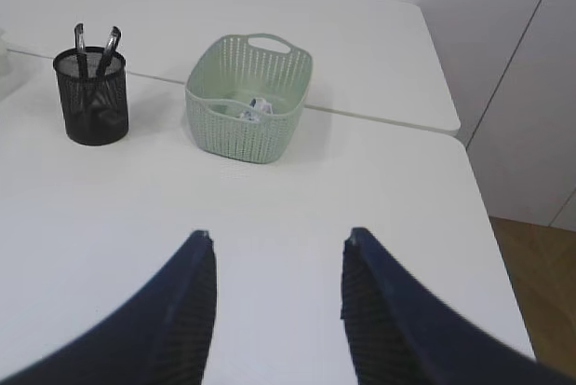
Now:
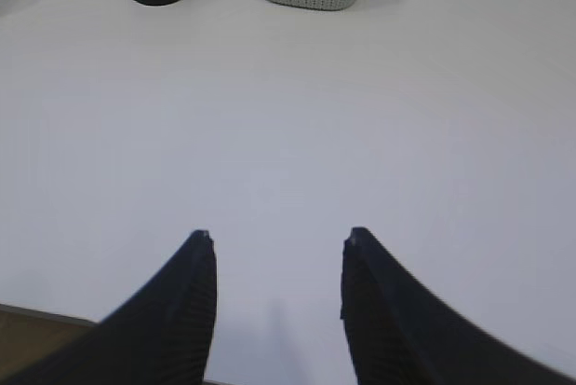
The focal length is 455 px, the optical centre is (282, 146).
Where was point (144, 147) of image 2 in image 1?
[50, 302]
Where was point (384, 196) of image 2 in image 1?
[286, 367]
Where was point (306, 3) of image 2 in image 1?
[235, 155]
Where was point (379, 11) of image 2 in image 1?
[300, 168]
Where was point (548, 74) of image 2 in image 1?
[443, 243]
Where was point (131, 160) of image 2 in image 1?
[33, 316]
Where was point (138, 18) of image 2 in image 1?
[70, 157]
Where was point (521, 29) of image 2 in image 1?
[422, 196]
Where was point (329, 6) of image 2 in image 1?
[257, 159]
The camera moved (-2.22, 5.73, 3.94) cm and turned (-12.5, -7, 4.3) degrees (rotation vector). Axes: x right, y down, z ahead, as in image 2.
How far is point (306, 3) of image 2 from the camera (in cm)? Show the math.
In image 1: (235, 155)
Lens distortion: small
Corrected for the turn = (235, 155) rotated by (12.5, 7, -4.3) degrees = (288, 56)
Shift in y = 56 - 3 = 53 px
Pixels from centre = 56 - 146 = -90 px
Depth = (focal length * move down - pixels from centre * move ahead) / shift = (455 * 5.73 - (-90) * 3.94) / 53 = (2607.15 - (-354.6)) / 53 = 2961.75 / 53 = 55.9 cm
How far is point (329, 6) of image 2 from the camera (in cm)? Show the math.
In image 1: (257, 159)
Lens distortion: small
Corrected for the turn = (257, 159) rotated by (12.5, 7, -4.3) degrees = (310, 58)
Shift in y = 58 - 6 = 52 px
Pixels from centre = 58 - 146 = -88 px
Depth = (focal length * move down - pixels from centre * move ahead) / shift = (455 * 5.73 - (-88) * 3.94) / 52 = (2607.15 - (-346.72)) / 52 = 2953.87 / 52 = 56.8 cm
